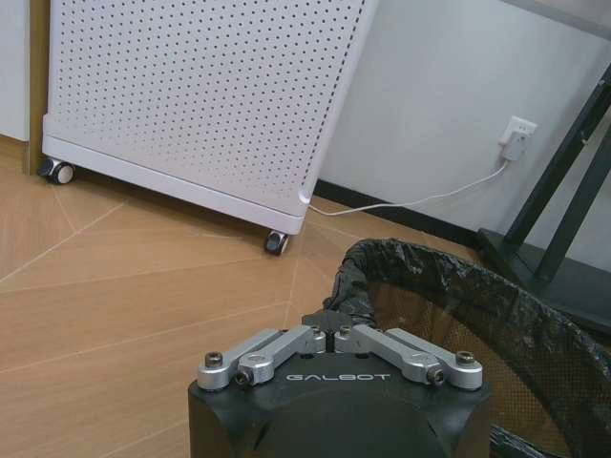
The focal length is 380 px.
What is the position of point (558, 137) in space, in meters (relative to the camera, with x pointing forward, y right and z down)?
(1.129, 0.770, -0.294)

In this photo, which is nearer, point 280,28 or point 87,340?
point 87,340

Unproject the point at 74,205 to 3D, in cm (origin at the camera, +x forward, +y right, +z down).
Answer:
(74.7, -46.1, -5.8)

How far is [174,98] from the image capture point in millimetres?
708

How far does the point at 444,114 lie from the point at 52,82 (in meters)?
1.000

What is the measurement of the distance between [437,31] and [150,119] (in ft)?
2.690

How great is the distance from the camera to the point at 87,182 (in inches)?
33.30

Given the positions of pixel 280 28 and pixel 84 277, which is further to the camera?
pixel 280 28

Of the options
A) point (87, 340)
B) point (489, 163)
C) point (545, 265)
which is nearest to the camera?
point (87, 340)

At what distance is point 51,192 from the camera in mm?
761

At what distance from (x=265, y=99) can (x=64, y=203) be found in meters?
0.449

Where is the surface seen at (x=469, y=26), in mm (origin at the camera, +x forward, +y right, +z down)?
(1033, 455, -579)

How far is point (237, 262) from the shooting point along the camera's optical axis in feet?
2.462

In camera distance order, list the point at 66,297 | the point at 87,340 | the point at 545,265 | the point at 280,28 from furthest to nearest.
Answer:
the point at 545,265 → the point at 280,28 → the point at 66,297 → the point at 87,340

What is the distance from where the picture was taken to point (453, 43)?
1.054 meters

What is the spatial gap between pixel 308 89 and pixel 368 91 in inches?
19.98

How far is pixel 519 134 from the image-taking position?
43.60 inches

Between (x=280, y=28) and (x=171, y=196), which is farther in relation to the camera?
(x=171, y=196)

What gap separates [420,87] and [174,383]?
102.6cm

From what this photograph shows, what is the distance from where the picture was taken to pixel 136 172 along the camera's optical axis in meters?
0.771

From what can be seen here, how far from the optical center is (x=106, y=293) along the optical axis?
0.561m

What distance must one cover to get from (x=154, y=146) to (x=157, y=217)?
15.2 cm

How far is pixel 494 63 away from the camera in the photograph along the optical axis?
1.065 meters
